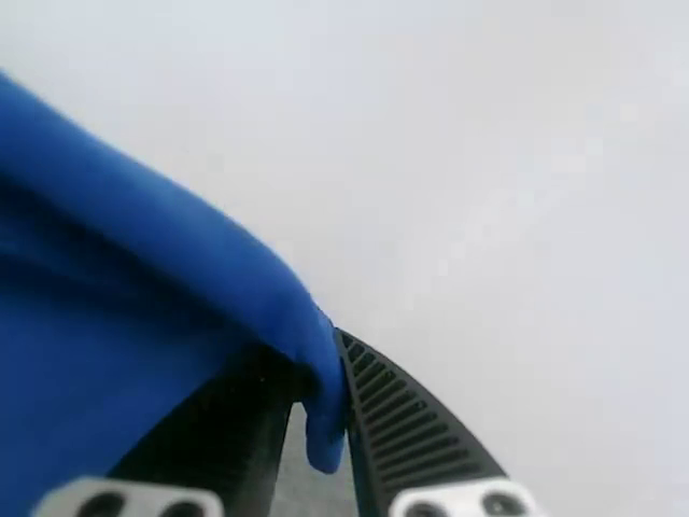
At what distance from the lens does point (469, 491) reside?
0.245ft

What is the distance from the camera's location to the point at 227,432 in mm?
91

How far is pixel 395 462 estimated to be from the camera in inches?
3.41

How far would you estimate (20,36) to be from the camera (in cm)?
31.5

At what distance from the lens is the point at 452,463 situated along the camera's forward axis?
8.7cm

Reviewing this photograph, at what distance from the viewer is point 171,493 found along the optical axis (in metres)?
0.071

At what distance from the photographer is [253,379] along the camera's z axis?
0.362 ft

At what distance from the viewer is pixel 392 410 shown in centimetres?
10.0

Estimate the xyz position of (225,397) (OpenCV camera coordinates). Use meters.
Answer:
(-0.027, 0.029, 0.101)

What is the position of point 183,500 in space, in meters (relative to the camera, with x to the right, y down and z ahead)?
(-0.025, 0.035, 0.071)

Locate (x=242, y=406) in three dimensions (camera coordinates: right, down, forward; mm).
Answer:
(-23, 30, 100)

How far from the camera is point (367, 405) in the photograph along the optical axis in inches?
4.01
